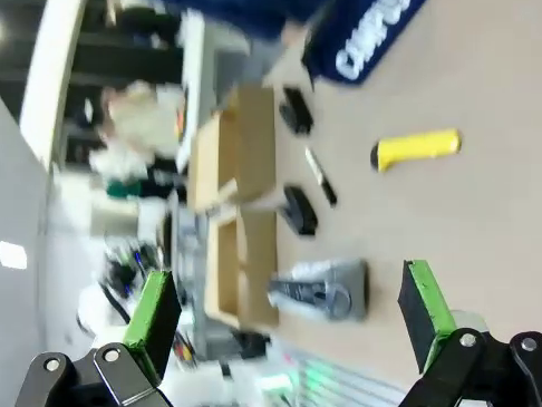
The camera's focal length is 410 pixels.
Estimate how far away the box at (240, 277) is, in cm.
84.4
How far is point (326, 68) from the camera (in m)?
0.556
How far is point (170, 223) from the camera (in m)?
2.616
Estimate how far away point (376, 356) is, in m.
0.484
